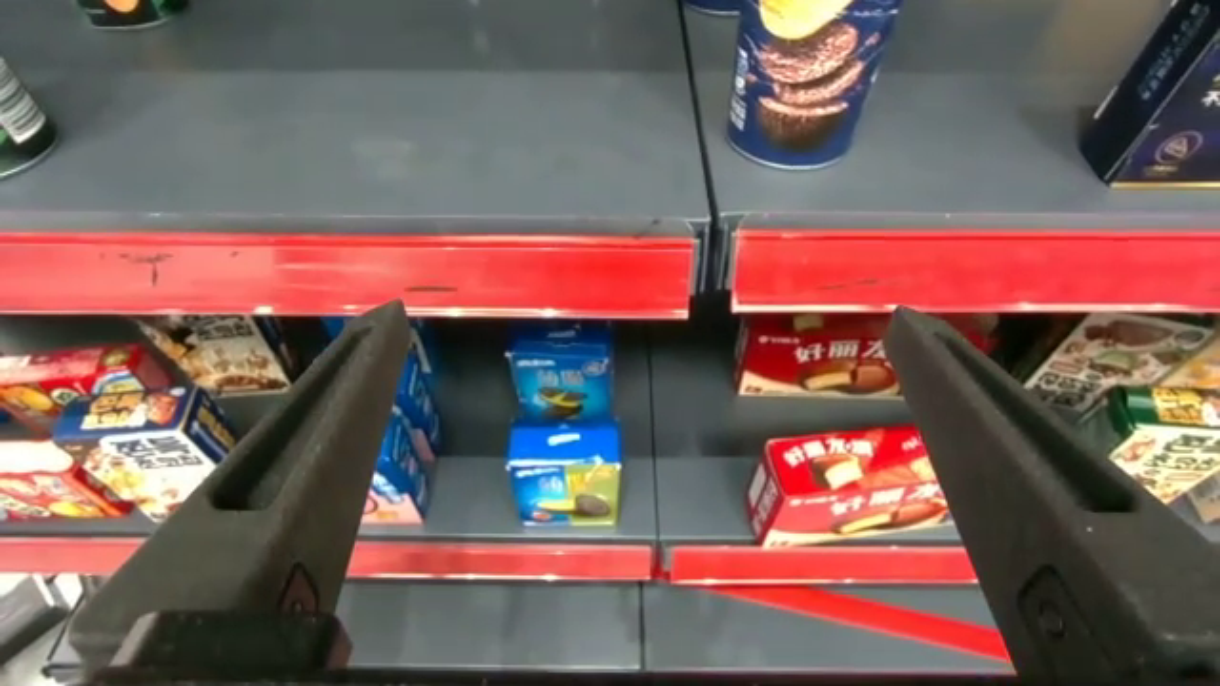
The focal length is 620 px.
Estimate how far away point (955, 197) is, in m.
0.310
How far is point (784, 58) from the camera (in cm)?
28.6
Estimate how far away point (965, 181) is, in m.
0.317
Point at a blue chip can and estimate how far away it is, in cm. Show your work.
Position in the image: (811, 40)
Opposite edges: (734, 72), (868, 87)
Apparent span = sqrt((868 - 734)^2 + (87 - 72)^2) = 135 px
Physical span ≈ 6.5 cm
Distance from the camera = focal length * physical span / apparent span = 620 * 6.5 / 135 = 29.9 cm
